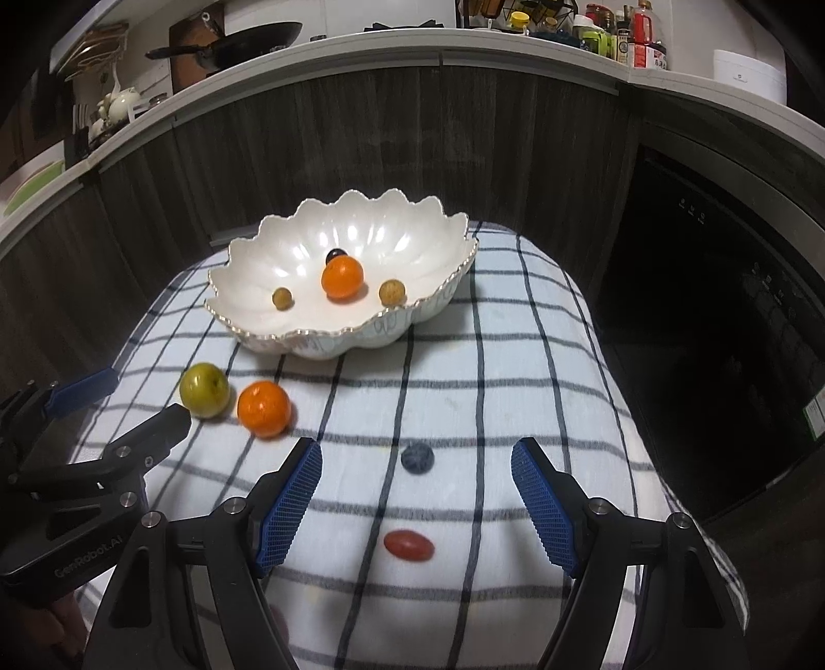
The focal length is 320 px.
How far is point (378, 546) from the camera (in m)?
0.17
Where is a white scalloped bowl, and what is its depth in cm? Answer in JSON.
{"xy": [405, 240], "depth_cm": 38.2}
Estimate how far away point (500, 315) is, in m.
0.31
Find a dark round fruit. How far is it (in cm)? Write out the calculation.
Pixel: (416, 459)
Endpoints: (400, 458), (433, 458)
Size in the image = 433 - 400 = 33 px
Physical size ≈ 2.2 cm
Depth = focal length * physical size / size in the image = 320 * 2.2 / 33 = 21.3 cm
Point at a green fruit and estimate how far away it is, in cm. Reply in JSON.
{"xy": [204, 385], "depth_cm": 22.0}
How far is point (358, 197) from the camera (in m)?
0.40
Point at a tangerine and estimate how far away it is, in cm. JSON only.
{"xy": [264, 408], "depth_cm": 21.3}
